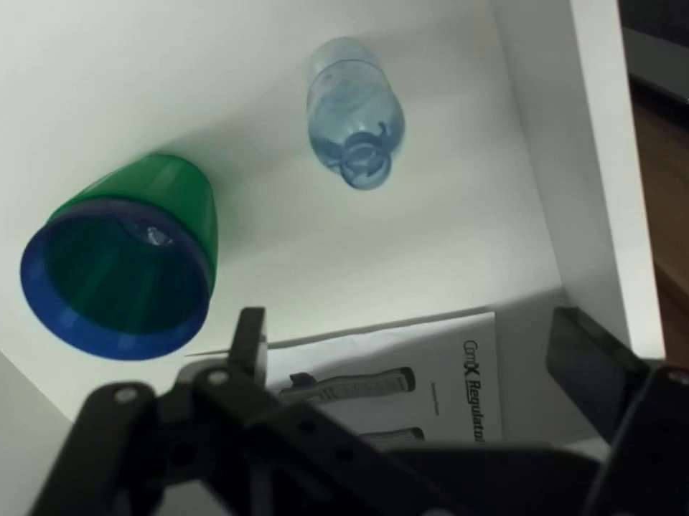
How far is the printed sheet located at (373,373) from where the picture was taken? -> about 37.2cm
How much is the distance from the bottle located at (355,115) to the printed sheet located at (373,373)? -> about 22.7cm
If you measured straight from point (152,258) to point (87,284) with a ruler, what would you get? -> about 4.3cm
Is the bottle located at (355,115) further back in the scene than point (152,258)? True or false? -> false
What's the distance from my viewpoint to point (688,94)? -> about 39.7cm
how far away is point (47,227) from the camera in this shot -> about 20.0cm
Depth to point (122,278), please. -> about 26.9cm
